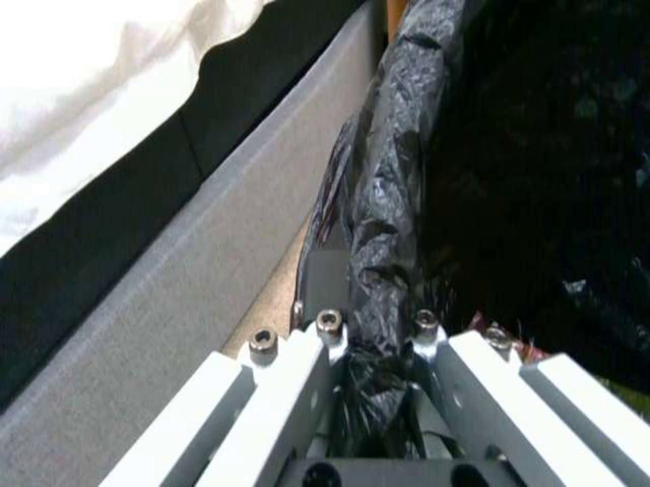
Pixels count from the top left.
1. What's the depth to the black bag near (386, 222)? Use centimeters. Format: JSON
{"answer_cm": 10.5}
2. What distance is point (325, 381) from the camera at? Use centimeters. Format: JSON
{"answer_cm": 9.1}
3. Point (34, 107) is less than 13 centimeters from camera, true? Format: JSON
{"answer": false}
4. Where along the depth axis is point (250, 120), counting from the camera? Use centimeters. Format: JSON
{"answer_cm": 57.9}
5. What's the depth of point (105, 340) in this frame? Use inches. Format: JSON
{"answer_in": 14.5}
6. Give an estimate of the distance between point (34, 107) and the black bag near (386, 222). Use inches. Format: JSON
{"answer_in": 11.3}
